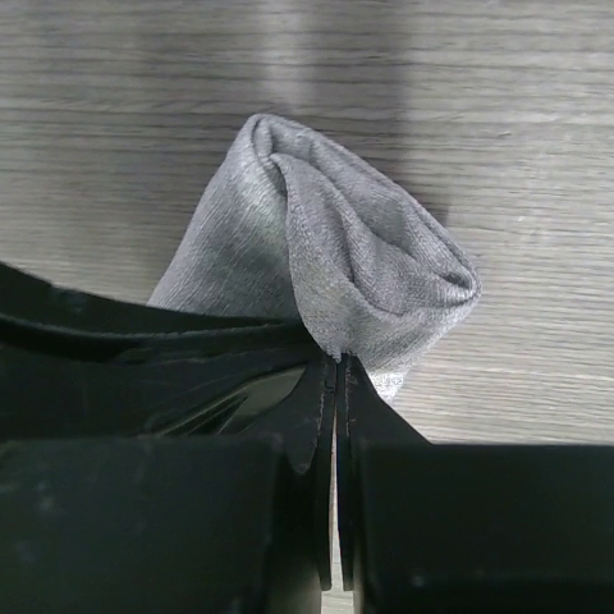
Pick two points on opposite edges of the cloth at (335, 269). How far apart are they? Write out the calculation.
True size ≈ 7.5 cm
Edges: (200, 200), (449, 328)
Size in the image = √((449 − 200)² + (328 − 200)²) = 280 px
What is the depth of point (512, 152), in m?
0.136
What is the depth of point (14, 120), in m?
0.149
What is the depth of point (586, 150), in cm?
13.3
